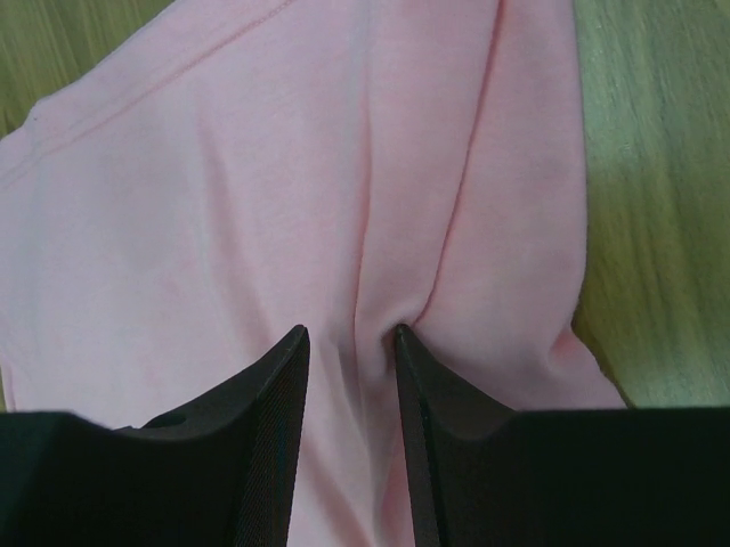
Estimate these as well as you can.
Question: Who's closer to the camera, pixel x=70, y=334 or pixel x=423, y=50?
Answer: pixel x=423, y=50

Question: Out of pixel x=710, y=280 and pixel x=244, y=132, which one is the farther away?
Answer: pixel x=244, y=132

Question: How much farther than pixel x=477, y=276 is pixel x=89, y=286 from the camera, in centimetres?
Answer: approximately 8.3 centimetres

